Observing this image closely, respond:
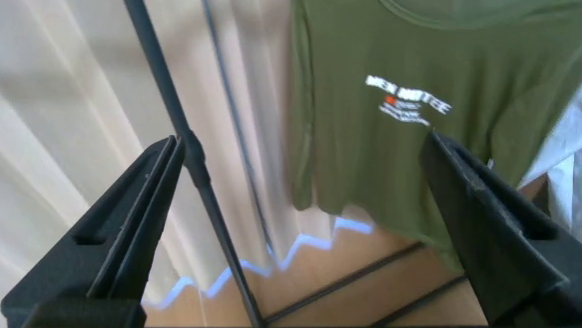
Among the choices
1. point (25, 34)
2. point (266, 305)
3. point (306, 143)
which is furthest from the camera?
point (266, 305)

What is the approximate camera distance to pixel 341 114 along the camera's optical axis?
57.3 cm

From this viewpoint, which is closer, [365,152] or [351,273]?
[365,152]

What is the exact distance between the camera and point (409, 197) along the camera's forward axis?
2.100 ft

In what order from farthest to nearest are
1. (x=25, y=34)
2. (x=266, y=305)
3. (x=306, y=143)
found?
(x=266, y=305) > (x=306, y=143) > (x=25, y=34)

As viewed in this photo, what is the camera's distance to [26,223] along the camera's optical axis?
689 millimetres

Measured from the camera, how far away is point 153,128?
62.8cm

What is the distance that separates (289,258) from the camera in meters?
1.137

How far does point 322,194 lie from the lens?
744mm

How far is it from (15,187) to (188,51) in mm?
458

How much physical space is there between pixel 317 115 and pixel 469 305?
856mm

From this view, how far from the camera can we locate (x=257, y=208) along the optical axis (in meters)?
0.870

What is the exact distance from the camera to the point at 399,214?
676 mm

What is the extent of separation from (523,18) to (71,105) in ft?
2.341

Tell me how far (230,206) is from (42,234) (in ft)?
1.459

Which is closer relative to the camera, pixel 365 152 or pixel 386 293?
pixel 365 152

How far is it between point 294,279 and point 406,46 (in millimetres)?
858

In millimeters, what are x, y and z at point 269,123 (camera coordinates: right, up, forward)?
(-51, 92, 727)

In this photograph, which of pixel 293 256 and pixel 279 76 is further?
pixel 293 256

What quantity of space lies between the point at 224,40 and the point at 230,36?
13mm

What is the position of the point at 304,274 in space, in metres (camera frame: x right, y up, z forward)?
(0.045, -0.377, 1.109)

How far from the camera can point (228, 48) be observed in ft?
1.785

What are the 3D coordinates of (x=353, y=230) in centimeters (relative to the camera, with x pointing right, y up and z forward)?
(23.1, -24.6, 121.2)
